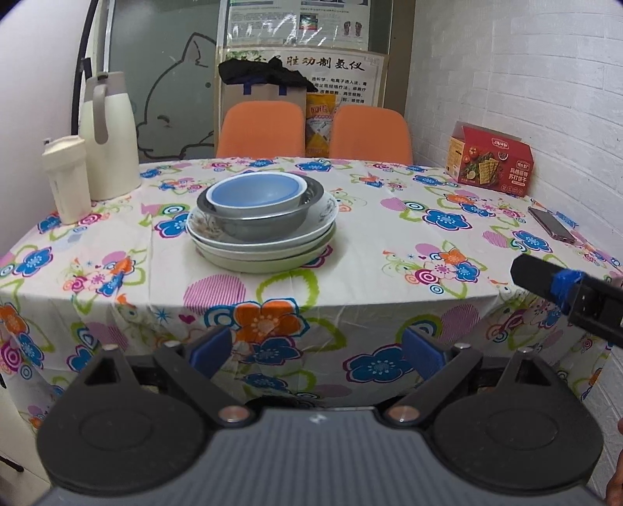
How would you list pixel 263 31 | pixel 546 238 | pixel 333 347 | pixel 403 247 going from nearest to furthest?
pixel 333 347
pixel 403 247
pixel 546 238
pixel 263 31

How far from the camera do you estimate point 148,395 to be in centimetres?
5.8

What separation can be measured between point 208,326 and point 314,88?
1.40 metres

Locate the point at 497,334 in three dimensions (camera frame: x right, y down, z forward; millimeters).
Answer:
(240, 104, 333)

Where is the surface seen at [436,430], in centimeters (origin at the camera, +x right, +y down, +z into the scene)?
(2.5, 3.8, 5.2)

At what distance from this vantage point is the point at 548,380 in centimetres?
6.3

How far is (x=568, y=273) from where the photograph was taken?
9.8 centimetres

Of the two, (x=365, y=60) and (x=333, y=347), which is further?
(x=365, y=60)

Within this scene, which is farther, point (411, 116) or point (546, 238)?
point (411, 116)

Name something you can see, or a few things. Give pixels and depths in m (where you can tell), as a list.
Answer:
- cream tumbler (66, 179)
- flowered table (389, 249): 0.357 m
- blue bowl (255, 192): 0.352 m
- red cracker box (491, 159): 0.636 m
- steel bowl (253, 224): 0.276 m
- cream thermos (107, 136): 0.379 m

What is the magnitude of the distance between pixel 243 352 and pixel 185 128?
1.66 metres

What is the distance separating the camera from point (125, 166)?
460 millimetres

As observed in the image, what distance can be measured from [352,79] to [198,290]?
1.58 meters

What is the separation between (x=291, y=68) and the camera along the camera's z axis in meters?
1.35

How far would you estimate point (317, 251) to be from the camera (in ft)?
1.01

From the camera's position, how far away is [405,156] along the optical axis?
3.883 ft

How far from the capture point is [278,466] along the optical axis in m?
0.04

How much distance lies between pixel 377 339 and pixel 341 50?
1.60 meters
